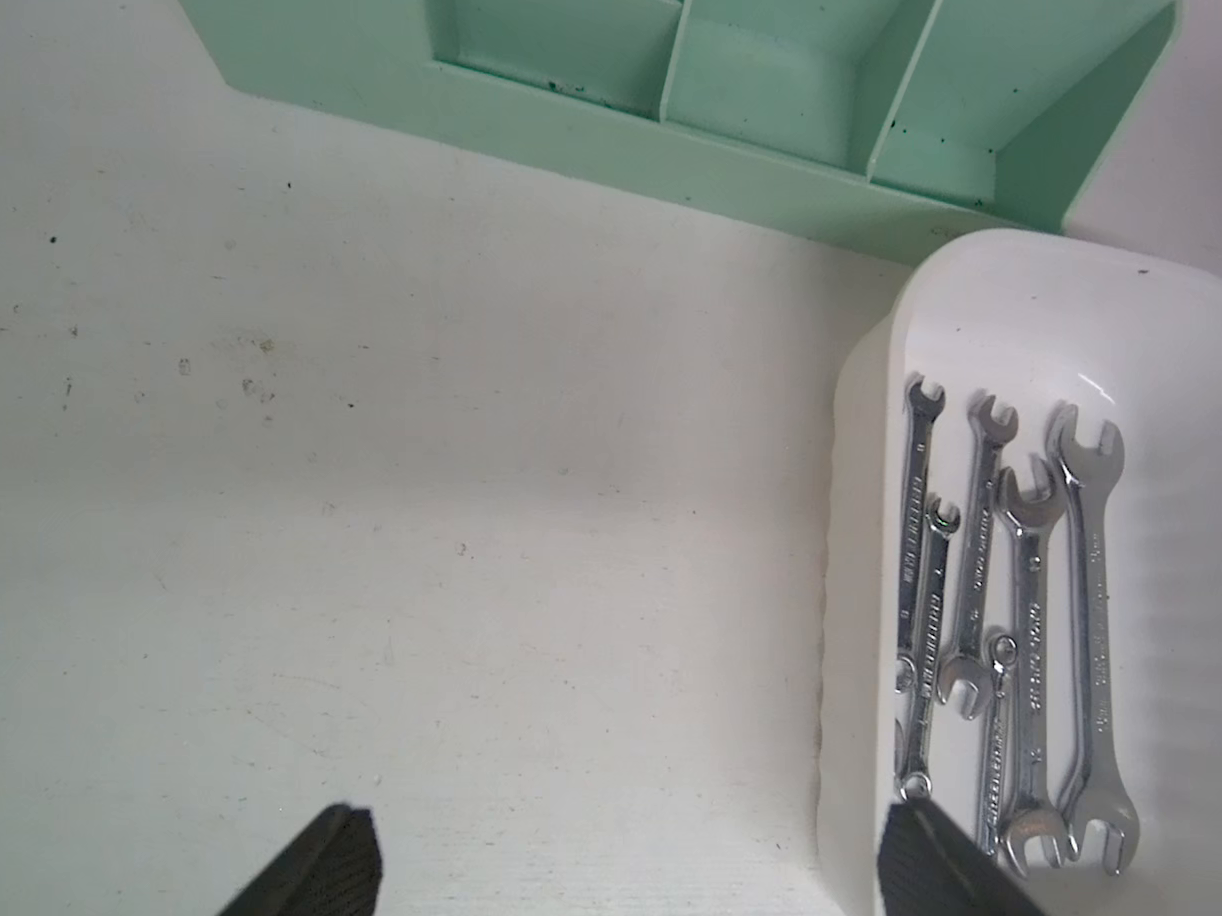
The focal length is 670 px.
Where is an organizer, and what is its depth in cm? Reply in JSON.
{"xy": [756, 41], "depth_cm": 27.0}
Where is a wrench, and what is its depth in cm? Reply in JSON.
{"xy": [1036, 820], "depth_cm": 26.4}
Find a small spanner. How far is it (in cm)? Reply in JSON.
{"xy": [962, 670], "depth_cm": 26.8}
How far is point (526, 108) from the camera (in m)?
0.239
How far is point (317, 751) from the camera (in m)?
0.227
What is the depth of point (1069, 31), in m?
0.247
